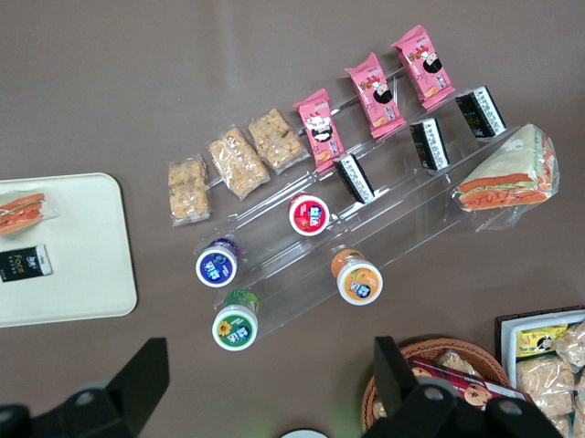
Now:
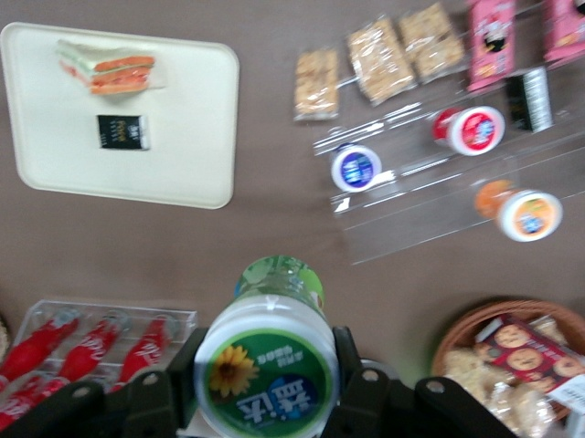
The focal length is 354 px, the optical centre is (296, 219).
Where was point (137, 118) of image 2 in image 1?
[34, 248]
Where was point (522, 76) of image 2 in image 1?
[340, 161]
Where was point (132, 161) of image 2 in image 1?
[37, 288]
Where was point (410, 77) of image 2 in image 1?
[264, 171]
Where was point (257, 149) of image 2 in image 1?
[152, 253]
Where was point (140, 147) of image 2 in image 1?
[41, 274]
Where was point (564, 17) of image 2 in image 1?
[371, 106]
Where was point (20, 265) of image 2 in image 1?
out of view
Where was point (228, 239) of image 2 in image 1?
[143, 341]
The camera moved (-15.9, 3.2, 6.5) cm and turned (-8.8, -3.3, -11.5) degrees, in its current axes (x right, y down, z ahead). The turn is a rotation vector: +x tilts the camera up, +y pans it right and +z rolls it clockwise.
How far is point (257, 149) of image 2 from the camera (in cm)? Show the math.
In image 1: (152, 253)
Lens distortion: small
Without the rotation = (152, 253) rotated by (8.8, 3.3, 11.5) degrees = (176, 172)
Shift in x = 176 - 257 = -81 px
Pixels from centre = 176 - 296 = -120 px
Depth = (focal length × move right - pixels from centre × move ahead) / shift = (354 × (-15.9) - (-120) × 6.5) / (-81) = (-5628.6 - (-780)) / (-81) = -4848.6 / (-81) = 59.9 cm
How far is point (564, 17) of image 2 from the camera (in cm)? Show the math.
In image 1: (371, 106)
Lens distortion: small
Without the rotation = (371, 106) rotated by (8.8, 3.3, 11.5) degrees = (426, 62)
Shift in x = 426 - 564 = -138 px
Pixels from centre = 426 - 296 = 130 px
Depth = (focal length × move right - pixels from centre × move ahead) / shift = (354 × (-15.9) - 130 × 6.5) / (-138) = (-5628.6 - 845) / (-138) = -6473.6 / (-138) = 46.9 cm
